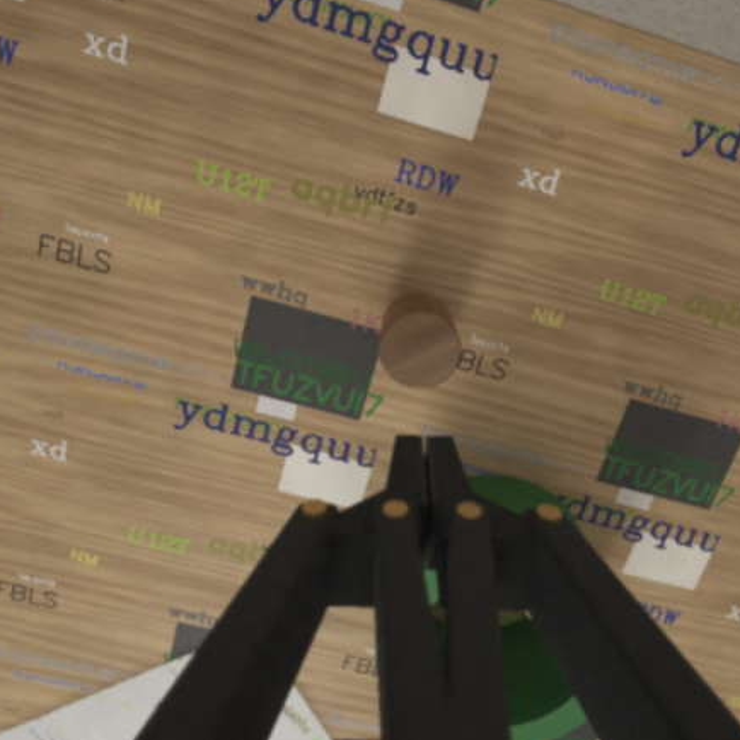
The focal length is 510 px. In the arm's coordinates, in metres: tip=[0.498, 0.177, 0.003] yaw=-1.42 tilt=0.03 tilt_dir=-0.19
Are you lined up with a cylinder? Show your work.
Cylinder: pixel (418, 341)
Spot straight below the gripper: (414, 369)
Offset right in the image ≈ 0.002 m
Offset up in the image ≈ 0.011 m
Image right, in the arm's axes = (cos(yaw), sin(yaw)) = (cos(-1.42), sin(-1.42)) = (0.150, -0.989)
Image up, in the arm's axes = (-sin(yaw), cos(yaw)) = (0.989, 0.150)
Move = offset right × image right + offset up × image up = 0.002 × (0.150, -0.989) + 0.011 × (0.989, 0.150) = (0.011, 0.000) m
Target = tip + move = (0.498, 0.177) + (0.011, 0.000) = (0.509, 0.177) m
Length of the move = √(0.011² + 0.000²) = 0.011 m
Lined up (within 0.02 m)? 0.011 < 0.02, so yes
